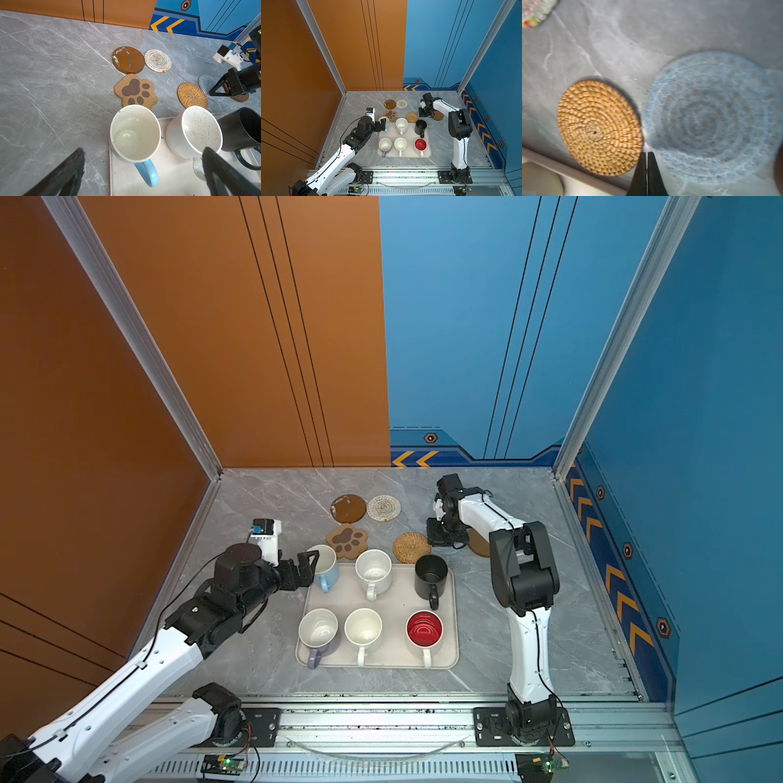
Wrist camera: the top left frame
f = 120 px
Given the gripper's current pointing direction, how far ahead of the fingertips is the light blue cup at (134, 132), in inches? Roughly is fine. 6 inches.
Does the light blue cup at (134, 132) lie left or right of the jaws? Left.
